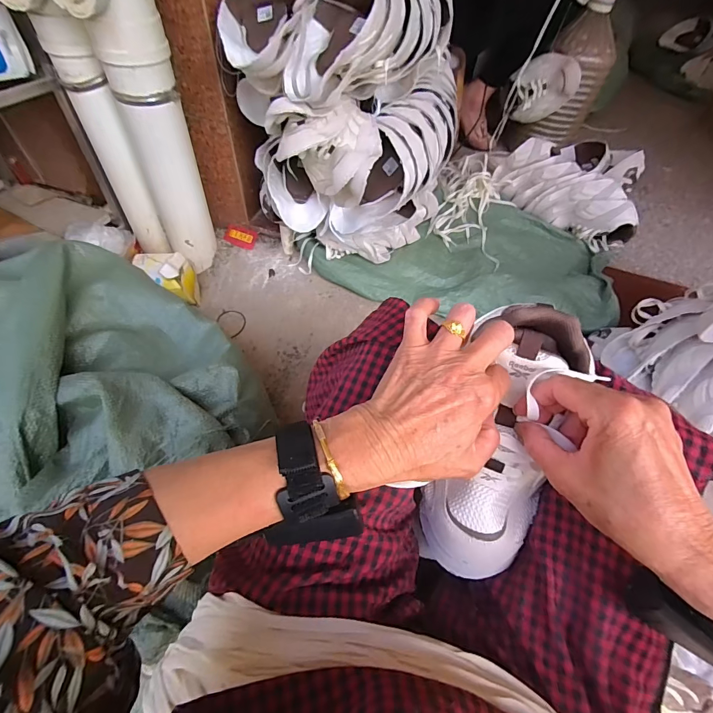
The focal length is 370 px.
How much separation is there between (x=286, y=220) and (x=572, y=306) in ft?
2.136

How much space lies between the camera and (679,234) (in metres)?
1.046

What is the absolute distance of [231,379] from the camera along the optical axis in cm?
53.7

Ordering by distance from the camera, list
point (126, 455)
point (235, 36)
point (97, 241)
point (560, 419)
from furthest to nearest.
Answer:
point (97, 241)
point (235, 36)
point (126, 455)
point (560, 419)

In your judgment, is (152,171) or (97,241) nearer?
(152,171)

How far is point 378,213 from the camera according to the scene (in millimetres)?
732

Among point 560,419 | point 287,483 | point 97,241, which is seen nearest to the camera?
point 287,483

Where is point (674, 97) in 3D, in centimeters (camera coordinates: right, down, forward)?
(131.8, -107.6, 155.1)

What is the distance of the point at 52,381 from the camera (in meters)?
0.487

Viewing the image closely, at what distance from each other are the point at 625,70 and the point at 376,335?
1749 millimetres

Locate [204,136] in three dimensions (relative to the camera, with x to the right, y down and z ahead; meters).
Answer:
(-0.332, -0.480, 0.815)

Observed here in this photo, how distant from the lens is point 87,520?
19.6 centimetres

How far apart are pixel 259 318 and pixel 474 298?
0.502 metres

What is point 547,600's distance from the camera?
0.934ft

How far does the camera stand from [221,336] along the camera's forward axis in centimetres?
59.5

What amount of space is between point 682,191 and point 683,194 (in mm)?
26

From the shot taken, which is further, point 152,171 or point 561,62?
point 561,62

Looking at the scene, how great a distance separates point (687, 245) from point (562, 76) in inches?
22.36

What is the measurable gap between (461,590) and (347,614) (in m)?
0.126

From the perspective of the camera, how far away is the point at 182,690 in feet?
0.865

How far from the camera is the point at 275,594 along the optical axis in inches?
11.18

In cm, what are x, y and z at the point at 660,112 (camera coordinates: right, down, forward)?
(126.3, -101.3, 155.3)

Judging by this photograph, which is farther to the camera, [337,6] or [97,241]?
[97,241]
